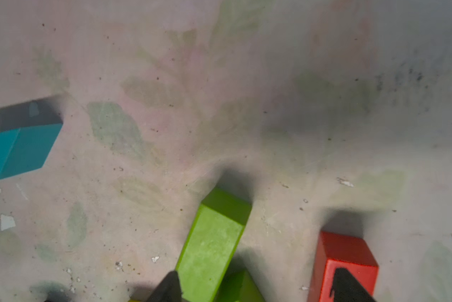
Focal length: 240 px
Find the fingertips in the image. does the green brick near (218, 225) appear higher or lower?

higher

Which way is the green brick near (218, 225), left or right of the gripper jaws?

left

